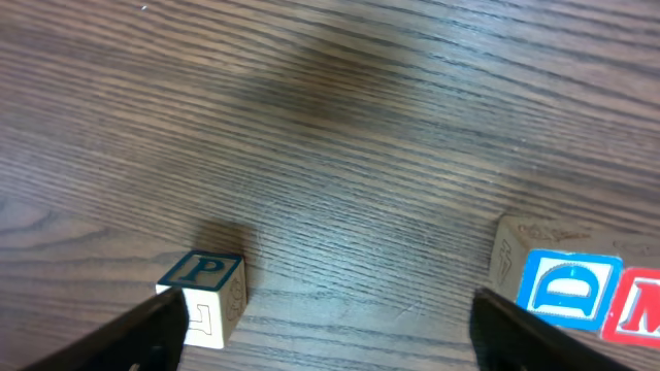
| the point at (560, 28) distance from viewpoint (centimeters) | 11.8 |
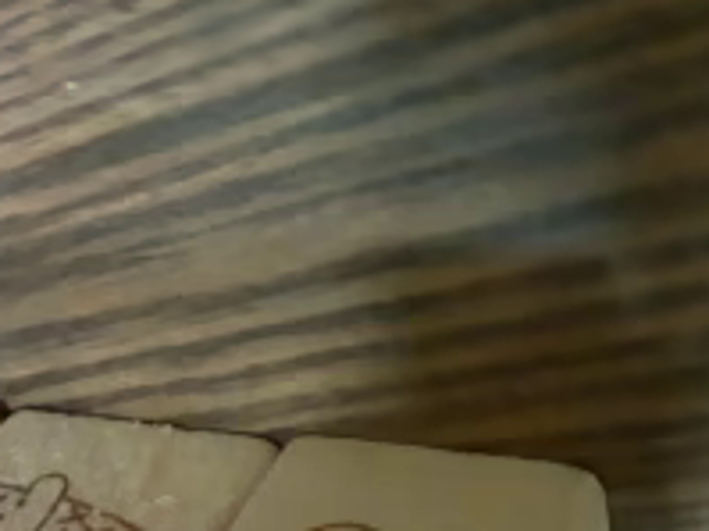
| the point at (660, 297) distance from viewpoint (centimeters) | 8.4 |
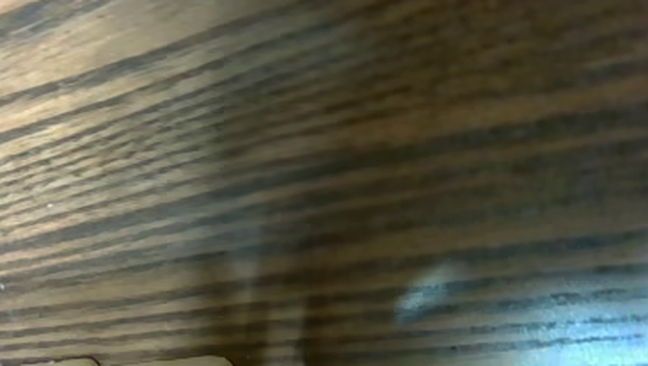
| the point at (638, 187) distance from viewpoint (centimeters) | 6.9 |
